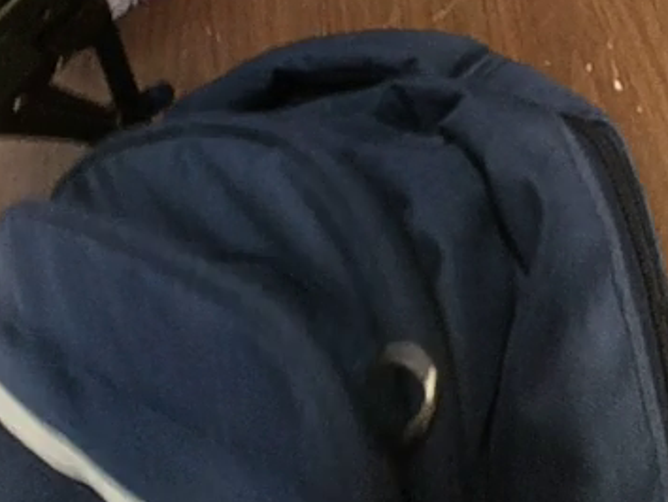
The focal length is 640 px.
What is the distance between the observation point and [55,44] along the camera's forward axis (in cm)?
16.7

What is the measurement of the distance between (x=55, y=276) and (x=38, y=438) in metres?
0.039

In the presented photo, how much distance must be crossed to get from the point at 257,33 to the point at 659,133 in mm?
204

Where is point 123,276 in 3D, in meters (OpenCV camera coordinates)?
(-0.046, 0.005, 0.135)

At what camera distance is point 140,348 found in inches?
5.08

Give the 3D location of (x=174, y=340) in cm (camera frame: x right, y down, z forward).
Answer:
(-3.3, 1.8, 12.6)

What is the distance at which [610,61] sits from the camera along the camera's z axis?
195mm

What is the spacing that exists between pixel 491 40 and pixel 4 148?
0.430 m

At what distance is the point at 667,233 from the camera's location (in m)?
0.174

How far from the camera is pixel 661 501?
0.340ft

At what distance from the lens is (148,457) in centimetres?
11.9

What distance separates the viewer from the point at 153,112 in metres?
0.247

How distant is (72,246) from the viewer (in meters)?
0.145

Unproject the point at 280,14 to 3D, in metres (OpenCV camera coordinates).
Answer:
(-0.028, -0.118, 0.301)

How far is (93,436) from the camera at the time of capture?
0.408 ft
